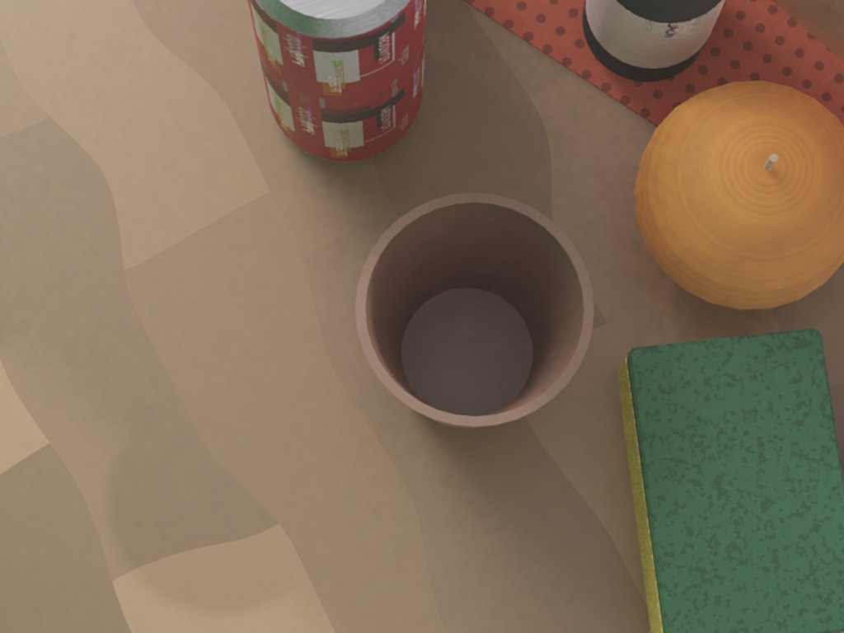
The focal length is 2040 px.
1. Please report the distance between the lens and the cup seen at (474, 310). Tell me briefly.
68.3cm or so.
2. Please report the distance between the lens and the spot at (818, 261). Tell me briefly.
63.6cm or so.
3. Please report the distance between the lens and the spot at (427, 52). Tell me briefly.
70.5cm or so.
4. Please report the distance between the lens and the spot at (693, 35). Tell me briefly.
66.2cm or so.
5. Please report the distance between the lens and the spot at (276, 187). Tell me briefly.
69.4cm or so.
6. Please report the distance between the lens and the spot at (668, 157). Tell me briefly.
63.9cm or so.
